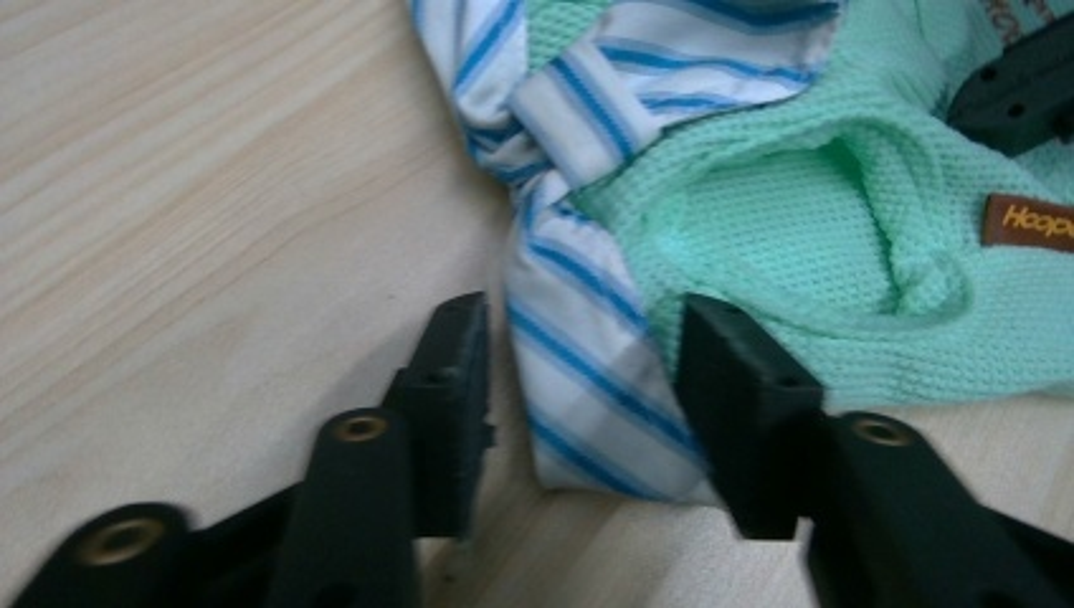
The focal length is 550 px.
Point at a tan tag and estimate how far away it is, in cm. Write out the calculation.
Position in the image: (1027, 221)
Endpoints: (1027, 245), (1032, 197)
Span in pixels = sqrt((1032 - 1027)**2 + (245 - 197)**2) = 48 px
Actual span ~ 1.1 cm
Distance = focal length * actual span / span in pixels = 550 * 1.1 / 48 = 12.6 cm
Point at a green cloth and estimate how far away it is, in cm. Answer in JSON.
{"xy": [796, 209], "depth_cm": 12.9}
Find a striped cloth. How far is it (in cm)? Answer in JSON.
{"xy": [677, 59], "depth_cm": 11.3}
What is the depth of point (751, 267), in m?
0.123
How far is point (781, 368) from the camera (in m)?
0.071
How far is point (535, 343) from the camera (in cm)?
10.4
